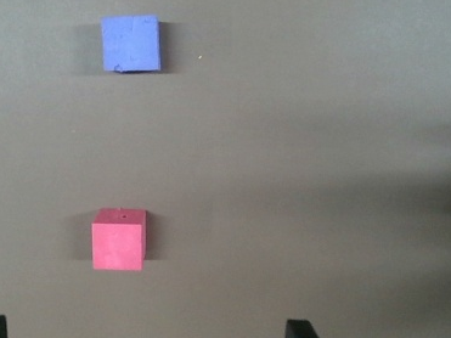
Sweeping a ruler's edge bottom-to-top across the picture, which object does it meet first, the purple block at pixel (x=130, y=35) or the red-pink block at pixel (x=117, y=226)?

The red-pink block.

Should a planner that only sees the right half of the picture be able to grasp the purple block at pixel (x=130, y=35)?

No.

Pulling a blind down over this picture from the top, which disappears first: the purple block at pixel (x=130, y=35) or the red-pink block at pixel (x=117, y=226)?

The purple block.

